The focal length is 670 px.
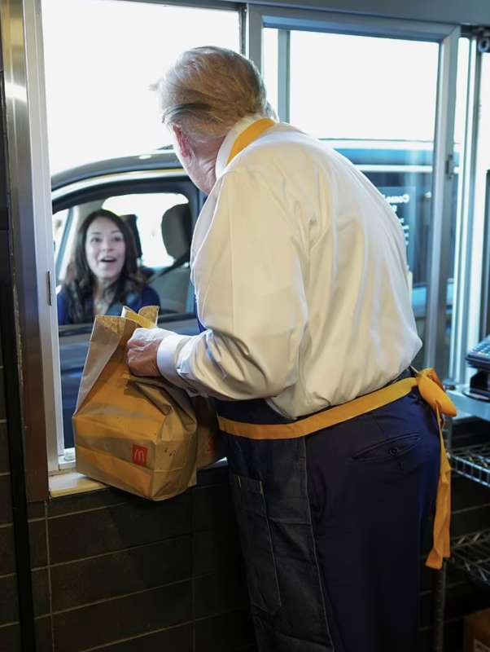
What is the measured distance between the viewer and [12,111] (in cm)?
129

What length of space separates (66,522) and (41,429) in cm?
22

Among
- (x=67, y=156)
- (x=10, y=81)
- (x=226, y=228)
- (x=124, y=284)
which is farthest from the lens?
(x=124, y=284)

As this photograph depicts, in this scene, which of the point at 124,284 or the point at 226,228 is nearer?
the point at 226,228

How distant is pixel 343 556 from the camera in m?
1.20

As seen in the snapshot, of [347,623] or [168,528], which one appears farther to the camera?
[168,528]

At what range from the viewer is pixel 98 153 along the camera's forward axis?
1973 mm

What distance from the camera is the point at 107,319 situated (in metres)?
1.34

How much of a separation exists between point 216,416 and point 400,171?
94 cm

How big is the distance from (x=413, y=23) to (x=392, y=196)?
1.48ft

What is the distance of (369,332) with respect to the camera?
1170 mm

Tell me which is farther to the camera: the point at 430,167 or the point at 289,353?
the point at 430,167

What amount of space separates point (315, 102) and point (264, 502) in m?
1.06

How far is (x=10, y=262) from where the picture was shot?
132 centimetres

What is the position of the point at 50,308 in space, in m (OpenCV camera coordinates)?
(-0.42, -0.04, 1.46)

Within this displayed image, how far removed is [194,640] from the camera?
1647 mm

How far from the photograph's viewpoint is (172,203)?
2.30 meters

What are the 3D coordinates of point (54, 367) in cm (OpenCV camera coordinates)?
(-42, 9, 149)

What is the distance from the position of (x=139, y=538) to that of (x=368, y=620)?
56 cm

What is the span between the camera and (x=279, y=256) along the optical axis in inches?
41.0

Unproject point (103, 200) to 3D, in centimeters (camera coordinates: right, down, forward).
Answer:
(-48, -43, 229)

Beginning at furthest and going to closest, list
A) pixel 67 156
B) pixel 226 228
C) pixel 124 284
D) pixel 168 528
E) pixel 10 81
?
pixel 124 284 → pixel 67 156 → pixel 168 528 → pixel 10 81 → pixel 226 228

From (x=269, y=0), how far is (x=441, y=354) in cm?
104
